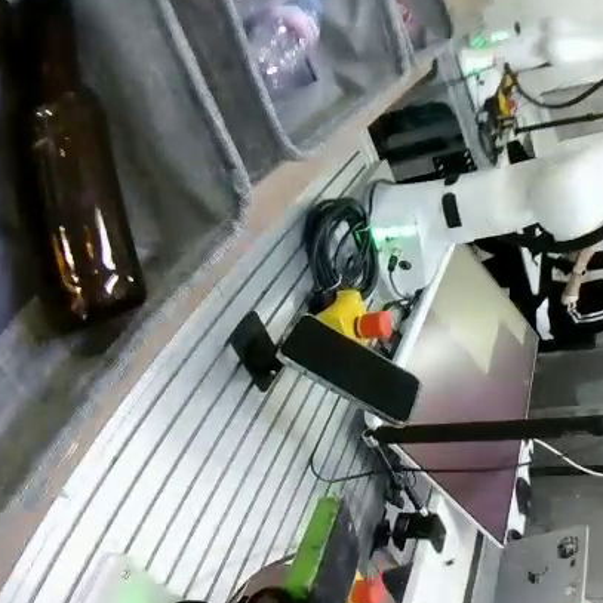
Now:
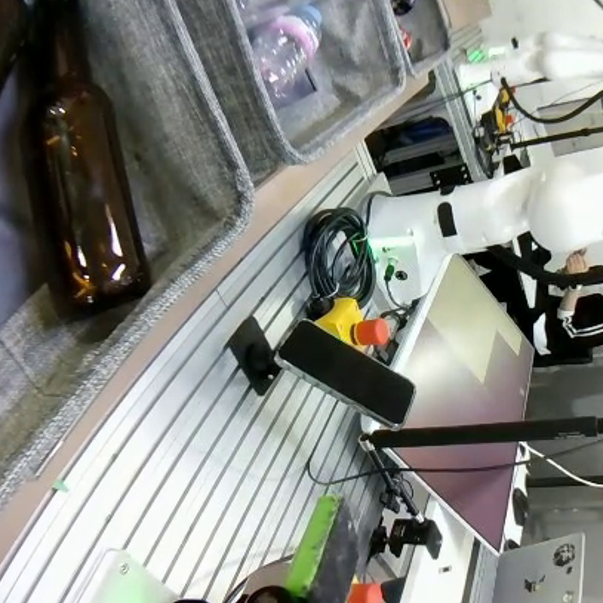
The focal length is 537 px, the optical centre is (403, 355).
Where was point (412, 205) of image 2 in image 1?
[416, 194]
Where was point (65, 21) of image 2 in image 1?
[54, 19]
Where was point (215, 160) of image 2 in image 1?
[212, 161]
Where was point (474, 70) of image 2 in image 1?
[477, 56]
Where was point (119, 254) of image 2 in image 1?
[111, 267]
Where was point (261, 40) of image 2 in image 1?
[259, 31]
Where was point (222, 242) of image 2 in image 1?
[221, 249]
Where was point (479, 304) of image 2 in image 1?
[483, 293]
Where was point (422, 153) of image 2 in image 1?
[425, 138]
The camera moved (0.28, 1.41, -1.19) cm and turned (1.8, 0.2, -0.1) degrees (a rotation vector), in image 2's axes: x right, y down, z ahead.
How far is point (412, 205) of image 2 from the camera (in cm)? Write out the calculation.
Same point in image 1: (416, 194)
Lens distortion: small
Without the rotation = (416, 194) rotated by (-1.8, -0.2, 0.1) degrees = (414, 212)
Parallax in y = 212 - 205 = 7 px, too small to triangulate
Estimated depth: about 87.4 cm
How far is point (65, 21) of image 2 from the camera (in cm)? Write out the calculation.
Same point in image 1: (54, 19)
Lens distortion: too large to triangulate
Estimated depth: about 21.7 cm
